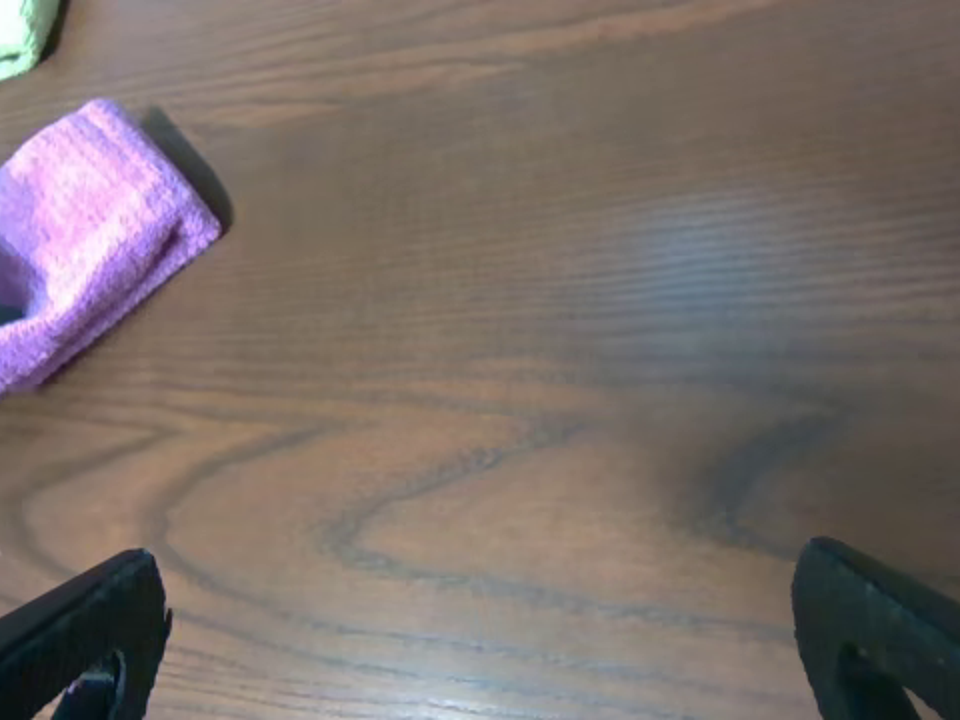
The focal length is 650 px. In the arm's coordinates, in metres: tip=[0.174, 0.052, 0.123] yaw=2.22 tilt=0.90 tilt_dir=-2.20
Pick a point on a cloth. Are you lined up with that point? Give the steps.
Cloth: pixel (85, 221)
Where the gripper would land, going straight down: (606, 624)
Gap right in the picture ≈ -0.248 m
Gap up in the picture ≈ 0.196 m
Picture right, in the arm's axes = (cos(yaw), sin(yaw)) = (cos(2.22), sin(2.22)) = (-0.605, 0.797)
Picture up, in the arm's axes = (-sin(yaw), cos(yaw)) = (-0.797, -0.605)
Move = gap right · picture right + gap up · picture up = -0.248 · (-0.605, 0.797) + 0.196 · (-0.797, -0.605) = (-0.006, -0.316) m
Target = tip + move = (0.174, 0.052) + (-0.006, -0.316) = (0.168, -0.264) m
Length of the move = √((-0.006)² + (-0.316)²) = 0.316 m
Lined up (within 0.02 m)? 0.316 ≥ 0.02, so no
